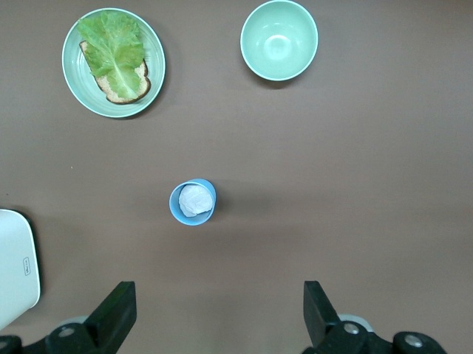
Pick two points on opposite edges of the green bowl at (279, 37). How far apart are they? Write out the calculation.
Actual size: about 13.8 cm
Edges: (240, 40), (317, 40)
Size in pixels = 317 - 240 = 77 px
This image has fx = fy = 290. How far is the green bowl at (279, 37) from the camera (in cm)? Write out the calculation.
Distance = focal length * actual size / size in pixels = 290 * 13.8 / 77 = 52.0 cm
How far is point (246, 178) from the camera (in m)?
0.60
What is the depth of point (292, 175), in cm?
59.2
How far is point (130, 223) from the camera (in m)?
0.62
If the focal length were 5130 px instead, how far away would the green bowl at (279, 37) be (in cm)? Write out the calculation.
Distance = focal length * actual size / size in pixels = 5130 * 13.8 / 77 = 919.4 cm
